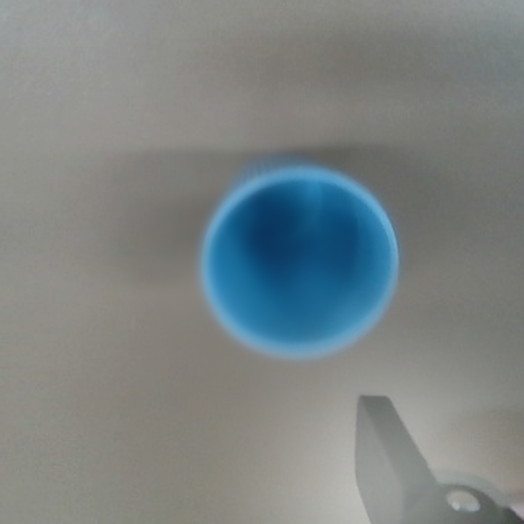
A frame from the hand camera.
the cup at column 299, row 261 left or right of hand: right
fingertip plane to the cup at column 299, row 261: 7.8 inches
